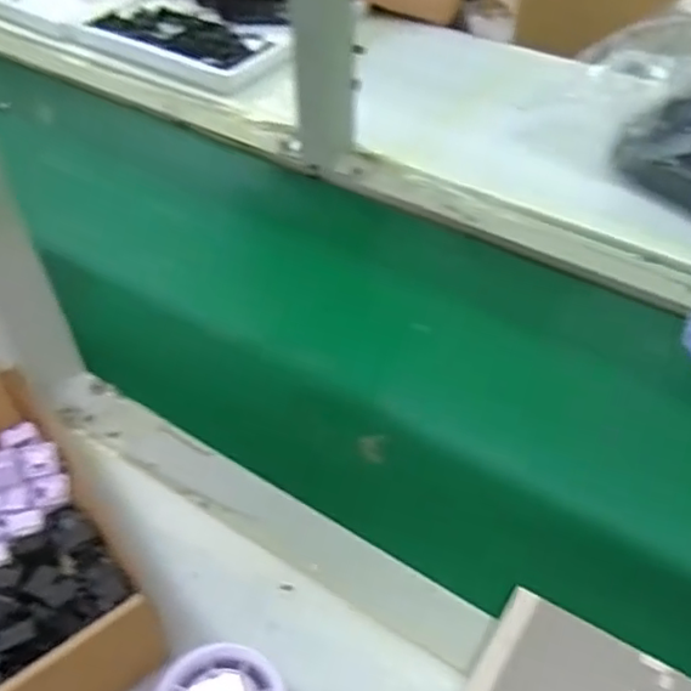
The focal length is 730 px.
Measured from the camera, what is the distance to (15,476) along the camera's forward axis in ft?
1.415

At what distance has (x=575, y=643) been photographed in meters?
0.373

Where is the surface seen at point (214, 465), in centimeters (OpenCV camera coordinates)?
(-8.6, 8.0, 47.9)

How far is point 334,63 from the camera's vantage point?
675 millimetres

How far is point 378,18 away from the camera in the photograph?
3.162 ft

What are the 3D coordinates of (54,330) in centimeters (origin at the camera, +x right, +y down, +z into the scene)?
(-19.9, -0.9, 50.4)

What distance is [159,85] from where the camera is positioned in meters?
0.865

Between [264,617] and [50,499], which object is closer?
[264,617]

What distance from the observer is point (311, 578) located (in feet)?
1.366

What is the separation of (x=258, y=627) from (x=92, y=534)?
0.113 m

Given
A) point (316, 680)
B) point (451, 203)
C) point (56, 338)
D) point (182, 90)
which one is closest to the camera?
point (316, 680)

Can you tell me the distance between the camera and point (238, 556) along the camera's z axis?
0.425m

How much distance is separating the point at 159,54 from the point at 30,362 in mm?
513

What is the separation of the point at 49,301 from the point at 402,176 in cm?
35.4

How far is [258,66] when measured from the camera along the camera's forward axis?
847mm

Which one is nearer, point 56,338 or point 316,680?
point 316,680

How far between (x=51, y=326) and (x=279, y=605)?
0.248 m

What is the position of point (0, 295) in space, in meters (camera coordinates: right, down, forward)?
(-0.214, -0.030, 0.460)

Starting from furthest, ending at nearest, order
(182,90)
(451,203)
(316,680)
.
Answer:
(182,90), (451,203), (316,680)

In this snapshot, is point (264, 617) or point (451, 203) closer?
point (264, 617)

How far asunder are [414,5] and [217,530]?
2.450 ft

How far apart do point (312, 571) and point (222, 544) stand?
0.056m

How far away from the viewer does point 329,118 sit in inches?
27.61
